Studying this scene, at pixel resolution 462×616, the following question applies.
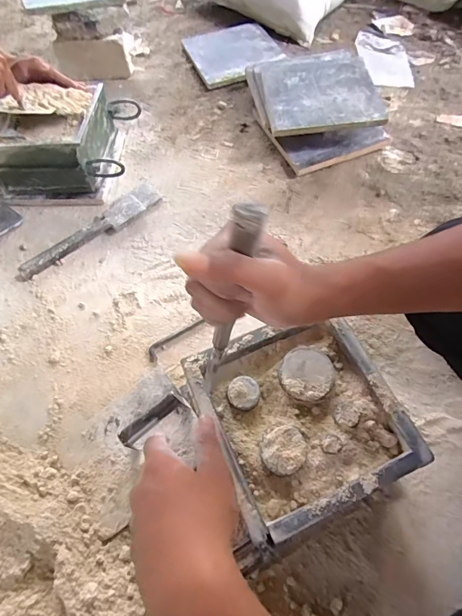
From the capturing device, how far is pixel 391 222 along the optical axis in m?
0.816

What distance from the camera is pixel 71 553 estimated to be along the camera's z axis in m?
0.518

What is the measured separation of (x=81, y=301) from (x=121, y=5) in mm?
757

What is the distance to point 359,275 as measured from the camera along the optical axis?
0.977 ft

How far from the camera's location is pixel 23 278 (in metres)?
0.765

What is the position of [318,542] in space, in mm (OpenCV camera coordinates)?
(122, 326, 544)

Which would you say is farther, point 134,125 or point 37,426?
point 134,125

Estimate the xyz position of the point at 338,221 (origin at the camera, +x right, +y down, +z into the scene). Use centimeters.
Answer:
(22.5, -18.1, 81.6)

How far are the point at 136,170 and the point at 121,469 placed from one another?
2.110ft

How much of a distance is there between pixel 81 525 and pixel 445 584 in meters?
0.495

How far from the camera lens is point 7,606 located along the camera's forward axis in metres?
0.497

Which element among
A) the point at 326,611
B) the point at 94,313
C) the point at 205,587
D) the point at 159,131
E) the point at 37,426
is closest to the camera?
the point at 205,587

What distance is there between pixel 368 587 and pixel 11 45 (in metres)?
1.611

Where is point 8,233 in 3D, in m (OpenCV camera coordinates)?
(-0.461, -0.154, 0.808)

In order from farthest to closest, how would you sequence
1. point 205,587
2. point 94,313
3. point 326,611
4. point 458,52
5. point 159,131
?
point 458,52
point 159,131
point 94,313
point 326,611
point 205,587

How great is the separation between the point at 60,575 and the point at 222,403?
298mm

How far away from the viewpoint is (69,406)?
0.643 m

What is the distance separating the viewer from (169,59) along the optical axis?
3.546ft

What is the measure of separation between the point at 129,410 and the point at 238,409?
19.9 cm

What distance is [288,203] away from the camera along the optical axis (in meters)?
0.837

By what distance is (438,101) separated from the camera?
1.010m

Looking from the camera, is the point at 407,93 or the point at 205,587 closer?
the point at 205,587

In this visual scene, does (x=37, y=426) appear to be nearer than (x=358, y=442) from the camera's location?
No
